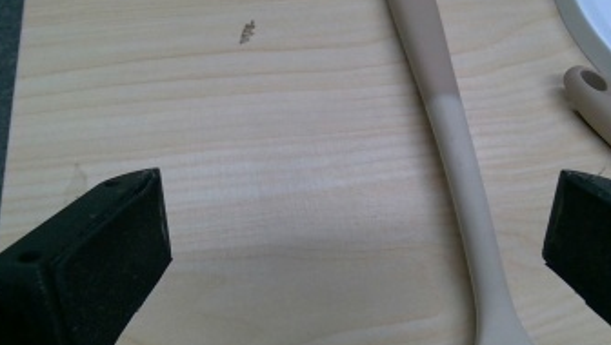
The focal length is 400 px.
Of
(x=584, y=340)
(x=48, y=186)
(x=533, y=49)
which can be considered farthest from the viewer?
(x=533, y=49)

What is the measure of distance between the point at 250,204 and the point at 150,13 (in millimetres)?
118

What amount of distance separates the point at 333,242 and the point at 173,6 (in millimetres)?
150

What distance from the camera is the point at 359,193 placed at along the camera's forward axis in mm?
175

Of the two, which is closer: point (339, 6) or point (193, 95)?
point (193, 95)

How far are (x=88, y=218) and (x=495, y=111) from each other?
18.3cm

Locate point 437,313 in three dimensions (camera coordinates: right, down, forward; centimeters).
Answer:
(5.4, 5.7, 15.6)

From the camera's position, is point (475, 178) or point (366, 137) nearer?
point (475, 178)

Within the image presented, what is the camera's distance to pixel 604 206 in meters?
0.075

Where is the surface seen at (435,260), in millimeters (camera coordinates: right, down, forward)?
(55, 37, 164)

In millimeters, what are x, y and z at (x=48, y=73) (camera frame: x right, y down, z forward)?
(-123, -47, 197)

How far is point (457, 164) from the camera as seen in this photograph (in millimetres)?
162

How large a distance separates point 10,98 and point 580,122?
1.041m

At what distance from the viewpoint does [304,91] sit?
194 millimetres

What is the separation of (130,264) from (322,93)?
0.135m

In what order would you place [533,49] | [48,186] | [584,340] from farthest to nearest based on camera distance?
[533,49], [48,186], [584,340]

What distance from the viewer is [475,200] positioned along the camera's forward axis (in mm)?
157

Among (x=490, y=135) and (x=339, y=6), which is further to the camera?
(x=339, y=6)

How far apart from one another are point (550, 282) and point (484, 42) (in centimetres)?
12.6

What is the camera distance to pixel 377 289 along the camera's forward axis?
0.159 m

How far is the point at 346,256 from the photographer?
16.4 centimetres

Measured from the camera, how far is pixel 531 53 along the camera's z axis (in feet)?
0.674

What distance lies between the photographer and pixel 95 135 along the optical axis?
0.184 m
